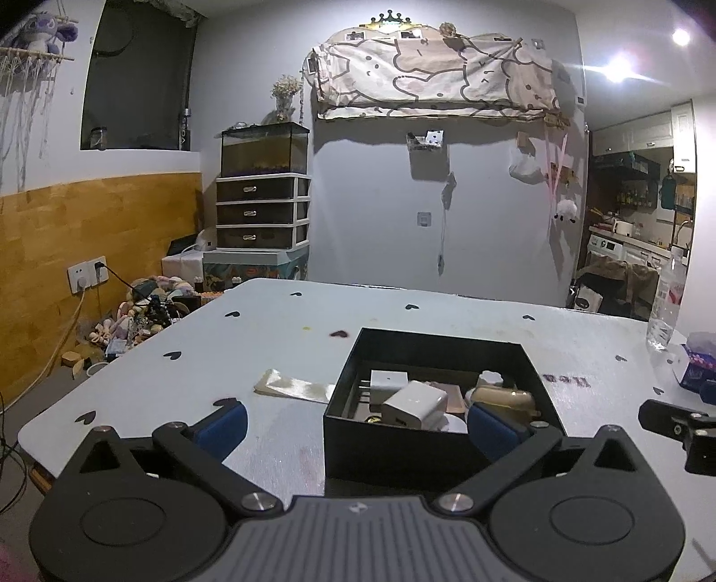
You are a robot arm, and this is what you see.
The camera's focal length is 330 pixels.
Need to know the nearer one: pixel (462, 390) or pixel (77, 327).
Answer: pixel (462, 390)
Need to know the nearer one: pixel (266, 383) or pixel (436, 211).
Answer: pixel (266, 383)
Need to know the nearer one: pixel (316, 371) or pixel (253, 162).
Answer: pixel (316, 371)
What's the z-distance of pixel (432, 181) from the camera? (in inches) No need to be exact. Say it as you would aloud.
Answer: forty-seven inches
